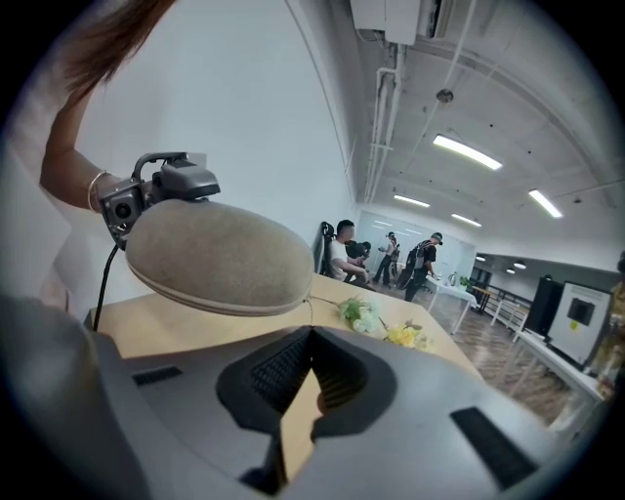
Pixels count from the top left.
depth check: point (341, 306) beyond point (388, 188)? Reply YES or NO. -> NO
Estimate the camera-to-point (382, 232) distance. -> 4.74 m
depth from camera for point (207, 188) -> 0.09 m
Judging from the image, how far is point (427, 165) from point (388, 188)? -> 1.53 m
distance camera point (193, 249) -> 0.07 m
